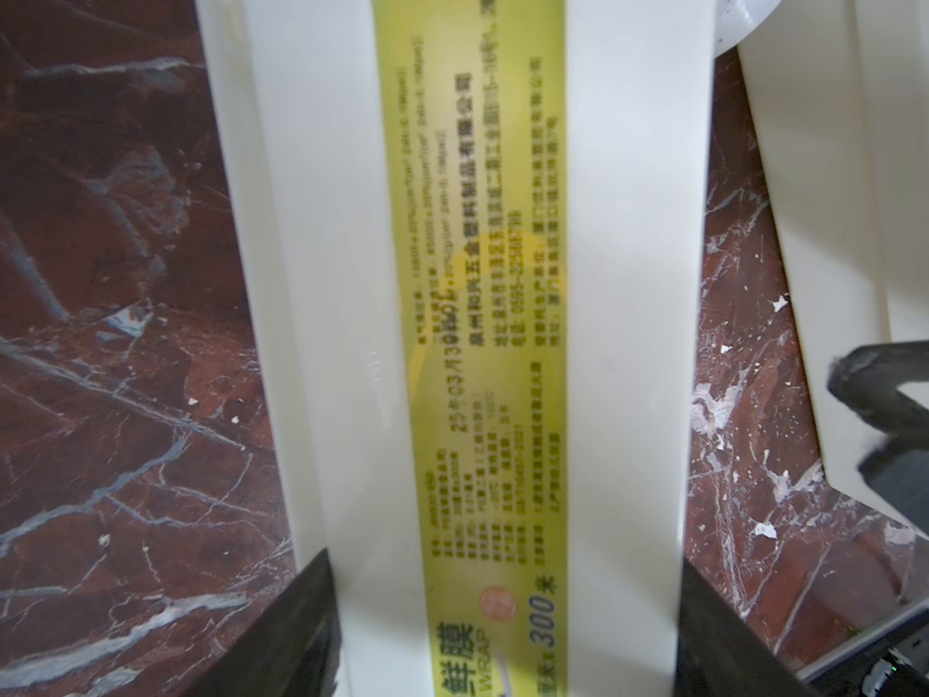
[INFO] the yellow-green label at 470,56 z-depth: 6.2 centimeters
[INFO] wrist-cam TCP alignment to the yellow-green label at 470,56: Left: 0.5 centimeters; up: 9.9 centimeters
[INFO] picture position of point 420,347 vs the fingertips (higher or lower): Higher
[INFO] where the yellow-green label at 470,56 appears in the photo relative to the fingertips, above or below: Above
